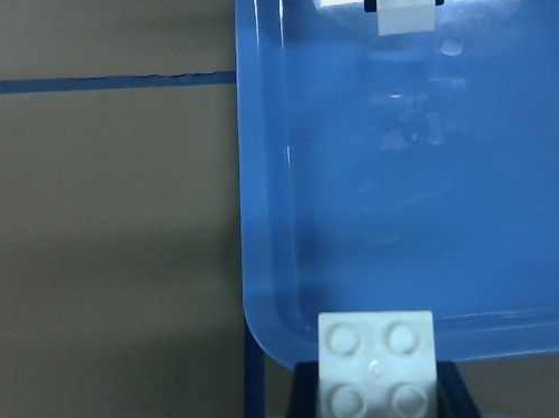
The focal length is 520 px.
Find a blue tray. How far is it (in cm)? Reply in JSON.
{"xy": [481, 170], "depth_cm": 29.8}
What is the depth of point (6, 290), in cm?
27.1
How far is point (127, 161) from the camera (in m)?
0.30
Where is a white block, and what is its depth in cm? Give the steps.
Pixel: (378, 356)
Edges: (318, 374), (435, 372)
Size in pixels = √((435 − 318)² + (374 − 372)²) = 117 px
Physical size ≈ 3.1 cm
Depth = focal length × physical size / size in pixels = 520 × 3.1 / 117 = 13.8 cm
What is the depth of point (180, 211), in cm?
28.9
